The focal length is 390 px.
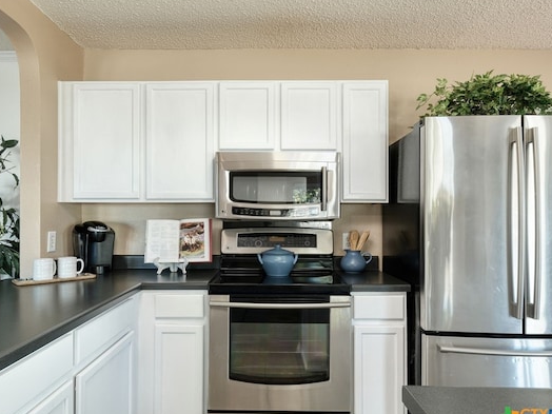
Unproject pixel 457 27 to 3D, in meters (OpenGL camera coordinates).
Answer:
(1.12, 1.11, -2.50)

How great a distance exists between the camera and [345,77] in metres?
2.78

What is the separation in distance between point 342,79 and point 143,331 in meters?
2.09

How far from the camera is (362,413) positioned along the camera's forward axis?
2114mm

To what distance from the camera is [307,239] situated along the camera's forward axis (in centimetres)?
262

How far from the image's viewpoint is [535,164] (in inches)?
76.0

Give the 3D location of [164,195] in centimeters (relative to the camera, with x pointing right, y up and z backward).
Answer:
(-70, 7, -240)

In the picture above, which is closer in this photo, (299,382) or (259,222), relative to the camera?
(299,382)

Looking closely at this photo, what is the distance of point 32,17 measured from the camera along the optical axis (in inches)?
81.7

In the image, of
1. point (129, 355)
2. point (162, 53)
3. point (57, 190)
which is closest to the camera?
point (129, 355)

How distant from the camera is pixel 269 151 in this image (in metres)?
2.43

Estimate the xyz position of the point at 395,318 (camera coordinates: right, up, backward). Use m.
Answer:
(0.64, -0.60, -2.12)

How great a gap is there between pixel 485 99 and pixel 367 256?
116 centimetres

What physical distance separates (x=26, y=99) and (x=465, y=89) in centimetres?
239

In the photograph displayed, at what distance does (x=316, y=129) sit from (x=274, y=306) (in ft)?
3.60

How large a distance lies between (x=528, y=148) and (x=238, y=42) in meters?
1.83

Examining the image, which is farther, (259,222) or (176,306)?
(259,222)

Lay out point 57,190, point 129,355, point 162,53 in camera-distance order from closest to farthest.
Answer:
point 129,355 < point 57,190 < point 162,53

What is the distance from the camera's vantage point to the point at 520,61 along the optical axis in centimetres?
285

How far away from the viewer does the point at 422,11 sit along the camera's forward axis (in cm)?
229

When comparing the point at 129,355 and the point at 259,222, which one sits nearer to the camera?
the point at 129,355

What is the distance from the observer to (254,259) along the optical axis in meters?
2.58

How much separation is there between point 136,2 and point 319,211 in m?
1.56
